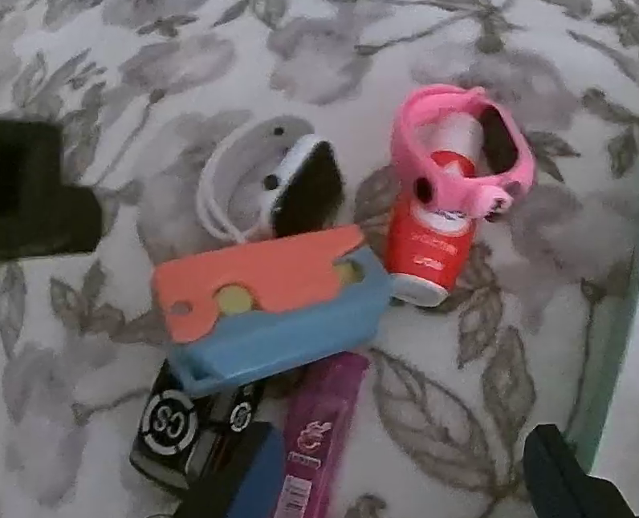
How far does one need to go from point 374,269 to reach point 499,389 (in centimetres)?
5.7

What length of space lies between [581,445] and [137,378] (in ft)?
0.507

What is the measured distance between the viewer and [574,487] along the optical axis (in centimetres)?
7.6

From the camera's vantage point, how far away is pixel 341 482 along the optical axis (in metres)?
0.145

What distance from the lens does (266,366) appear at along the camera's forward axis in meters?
0.130

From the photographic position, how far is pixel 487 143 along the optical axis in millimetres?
177

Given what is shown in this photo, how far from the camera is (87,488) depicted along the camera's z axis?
0.509ft

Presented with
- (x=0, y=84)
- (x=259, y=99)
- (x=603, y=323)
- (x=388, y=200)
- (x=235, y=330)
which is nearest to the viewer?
(x=235, y=330)

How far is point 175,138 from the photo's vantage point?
216mm

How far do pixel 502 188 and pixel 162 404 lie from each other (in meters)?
0.125

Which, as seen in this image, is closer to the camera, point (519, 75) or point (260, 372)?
point (260, 372)

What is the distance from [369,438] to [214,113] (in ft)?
0.510

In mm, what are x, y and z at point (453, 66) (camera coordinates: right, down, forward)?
(59, -90, 211)

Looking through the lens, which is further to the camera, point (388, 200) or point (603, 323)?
point (388, 200)

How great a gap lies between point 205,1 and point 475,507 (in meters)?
0.290

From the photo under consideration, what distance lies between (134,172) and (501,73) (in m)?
0.172

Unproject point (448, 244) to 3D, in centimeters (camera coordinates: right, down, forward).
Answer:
(4.1, -0.5, 15.5)

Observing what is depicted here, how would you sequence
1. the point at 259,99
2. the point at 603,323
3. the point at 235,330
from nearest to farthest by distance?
the point at 235,330
the point at 603,323
the point at 259,99

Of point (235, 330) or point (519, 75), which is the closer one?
point (235, 330)

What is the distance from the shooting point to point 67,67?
259mm

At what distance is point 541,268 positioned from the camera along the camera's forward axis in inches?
6.50

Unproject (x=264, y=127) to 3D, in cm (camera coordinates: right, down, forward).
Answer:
(-2.3, -5.2, 19.0)

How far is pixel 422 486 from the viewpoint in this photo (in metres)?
0.141
